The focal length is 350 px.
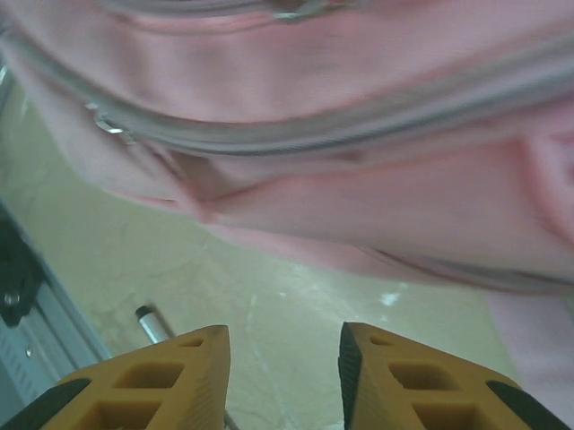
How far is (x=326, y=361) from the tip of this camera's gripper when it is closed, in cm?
9.8

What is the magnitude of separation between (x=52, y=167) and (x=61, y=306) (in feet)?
0.393

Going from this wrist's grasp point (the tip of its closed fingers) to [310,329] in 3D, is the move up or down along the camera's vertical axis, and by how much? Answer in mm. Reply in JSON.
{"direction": "down", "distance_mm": 27}

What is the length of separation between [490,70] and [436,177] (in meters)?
0.028

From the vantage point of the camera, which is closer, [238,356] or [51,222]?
[238,356]

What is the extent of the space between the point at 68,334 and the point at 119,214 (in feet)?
0.402

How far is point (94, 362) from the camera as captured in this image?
0.277 m

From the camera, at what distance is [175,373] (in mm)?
71

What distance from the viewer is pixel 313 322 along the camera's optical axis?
183 millimetres

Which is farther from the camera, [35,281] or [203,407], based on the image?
[35,281]

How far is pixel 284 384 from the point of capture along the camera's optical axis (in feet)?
0.632

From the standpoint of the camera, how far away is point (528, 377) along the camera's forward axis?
138mm

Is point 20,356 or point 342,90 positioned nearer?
point 342,90

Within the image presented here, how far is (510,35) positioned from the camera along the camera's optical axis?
0.235ft

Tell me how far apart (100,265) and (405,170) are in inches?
10.00

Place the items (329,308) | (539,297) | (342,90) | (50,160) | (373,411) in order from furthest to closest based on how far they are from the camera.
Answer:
(50,160) > (329,308) > (539,297) > (342,90) > (373,411)

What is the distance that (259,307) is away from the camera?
0.200 m

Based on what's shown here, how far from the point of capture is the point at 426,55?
80 mm

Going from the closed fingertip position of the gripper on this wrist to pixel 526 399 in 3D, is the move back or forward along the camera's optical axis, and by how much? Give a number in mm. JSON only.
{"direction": "back", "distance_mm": 35}

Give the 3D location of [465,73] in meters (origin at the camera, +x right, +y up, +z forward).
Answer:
(0.039, 0.030, 0.076)

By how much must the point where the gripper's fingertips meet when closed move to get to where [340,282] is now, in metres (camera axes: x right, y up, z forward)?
(0.027, -0.001, 0.082)

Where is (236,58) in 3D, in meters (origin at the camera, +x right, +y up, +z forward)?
(-0.013, 0.042, 0.096)

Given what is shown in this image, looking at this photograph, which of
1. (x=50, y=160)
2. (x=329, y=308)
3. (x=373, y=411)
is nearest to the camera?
(x=373, y=411)

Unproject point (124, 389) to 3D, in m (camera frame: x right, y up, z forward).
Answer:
(-0.028, -0.031, 0.061)

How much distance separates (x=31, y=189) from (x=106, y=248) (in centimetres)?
11.8

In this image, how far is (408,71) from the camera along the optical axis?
0.081m

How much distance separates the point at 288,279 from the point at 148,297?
0.372 feet
